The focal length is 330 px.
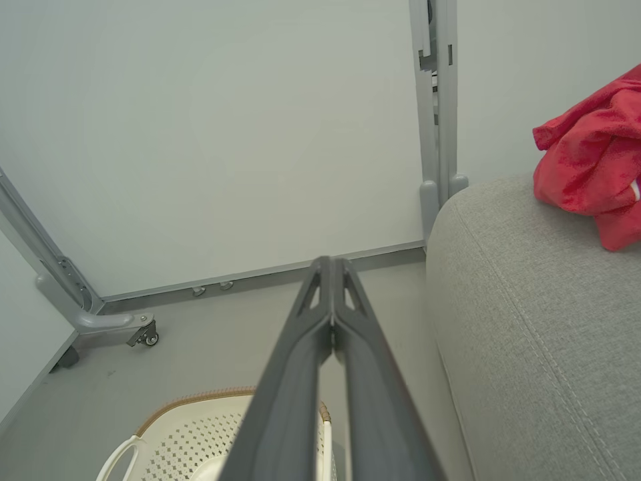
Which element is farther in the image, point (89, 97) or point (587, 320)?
point (89, 97)

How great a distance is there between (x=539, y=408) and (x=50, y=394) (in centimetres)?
101.7

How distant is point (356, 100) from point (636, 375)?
1.941 ft

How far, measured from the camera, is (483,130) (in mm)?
672

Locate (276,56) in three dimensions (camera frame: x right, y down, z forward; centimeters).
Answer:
(-8.3, -34.5, 60.9)

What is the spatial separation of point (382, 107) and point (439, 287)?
39.2 centimetres

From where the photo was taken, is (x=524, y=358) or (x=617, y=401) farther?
(x=524, y=358)

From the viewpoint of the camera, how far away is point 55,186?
2.470 ft

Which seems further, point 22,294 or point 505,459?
point 22,294

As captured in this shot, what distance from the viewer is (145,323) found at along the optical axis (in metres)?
0.81

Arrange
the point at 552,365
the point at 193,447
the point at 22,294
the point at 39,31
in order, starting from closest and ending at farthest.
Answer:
the point at 552,365, the point at 193,447, the point at 39,31, the point at 22,294

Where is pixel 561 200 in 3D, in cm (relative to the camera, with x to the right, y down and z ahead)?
(21.8, -3.6, 29.1)

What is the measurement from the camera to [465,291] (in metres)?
0.36

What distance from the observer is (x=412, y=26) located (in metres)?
0.58

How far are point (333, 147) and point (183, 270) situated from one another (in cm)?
51.6

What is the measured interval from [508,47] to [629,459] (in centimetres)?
65.8

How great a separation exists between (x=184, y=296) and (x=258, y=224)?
38.2cm

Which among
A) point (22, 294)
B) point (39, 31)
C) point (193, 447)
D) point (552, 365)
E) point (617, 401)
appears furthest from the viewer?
point (22, 294)

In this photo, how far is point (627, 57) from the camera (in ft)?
1.93

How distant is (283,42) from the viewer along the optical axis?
596mm

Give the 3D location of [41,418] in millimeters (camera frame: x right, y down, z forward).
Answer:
(-639, 408, 719)

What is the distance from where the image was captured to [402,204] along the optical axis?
2.513 feet

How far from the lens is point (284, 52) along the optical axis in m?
0.60
